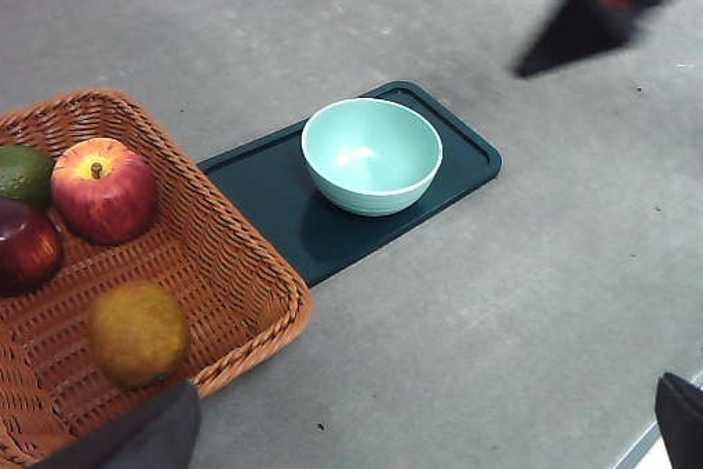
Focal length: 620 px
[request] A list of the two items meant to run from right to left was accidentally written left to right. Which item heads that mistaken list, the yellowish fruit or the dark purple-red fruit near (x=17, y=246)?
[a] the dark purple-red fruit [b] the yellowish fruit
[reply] a
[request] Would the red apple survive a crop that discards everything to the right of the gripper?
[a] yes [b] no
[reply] a
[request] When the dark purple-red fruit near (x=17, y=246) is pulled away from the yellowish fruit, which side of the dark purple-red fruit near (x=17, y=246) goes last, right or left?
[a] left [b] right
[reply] b
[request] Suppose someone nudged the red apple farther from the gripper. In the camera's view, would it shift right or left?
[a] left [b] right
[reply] a
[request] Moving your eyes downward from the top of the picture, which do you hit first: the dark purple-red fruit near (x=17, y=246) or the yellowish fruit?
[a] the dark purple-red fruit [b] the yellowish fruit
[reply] a
